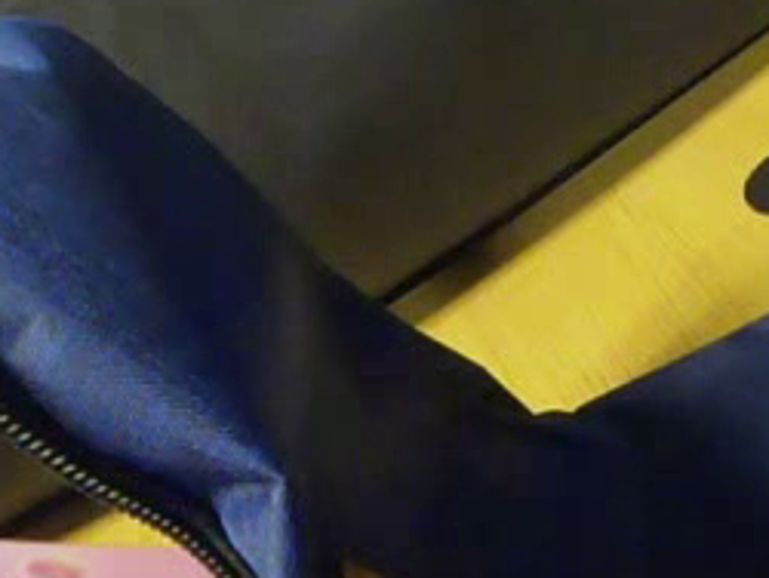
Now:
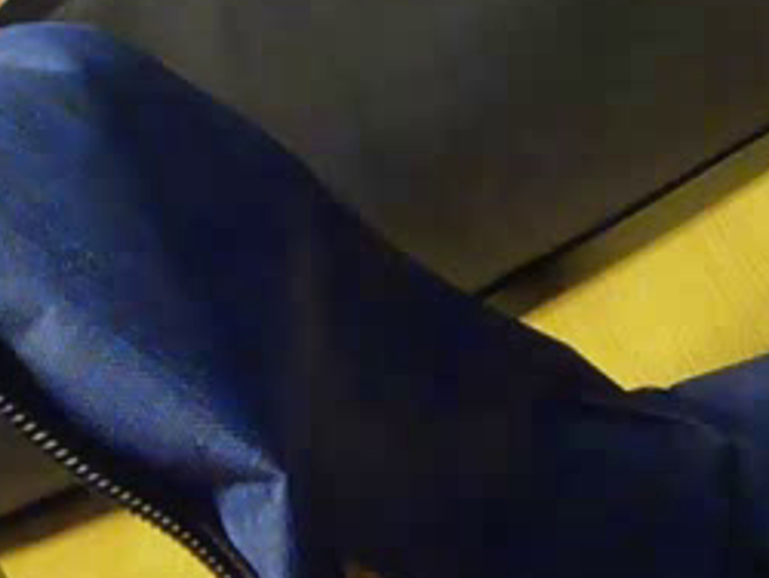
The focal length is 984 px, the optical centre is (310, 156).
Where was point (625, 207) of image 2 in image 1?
[531, 193]
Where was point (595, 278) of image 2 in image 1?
[508, 263]
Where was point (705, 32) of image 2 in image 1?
[590, 15]
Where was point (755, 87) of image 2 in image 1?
[644, 65]
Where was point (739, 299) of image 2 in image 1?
[651, 270]
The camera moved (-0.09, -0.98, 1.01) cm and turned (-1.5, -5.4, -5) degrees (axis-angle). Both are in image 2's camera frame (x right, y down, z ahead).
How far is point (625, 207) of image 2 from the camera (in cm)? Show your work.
Same point in image 1: (531, 193)
Lens distortion: too large to triangulate
Depth ≈ 51.8 cm
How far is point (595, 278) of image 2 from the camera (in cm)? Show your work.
Same point in image 1: (508, 263)
Lens distortion: too large to triangulate
Depth ≈ 51.7 cm
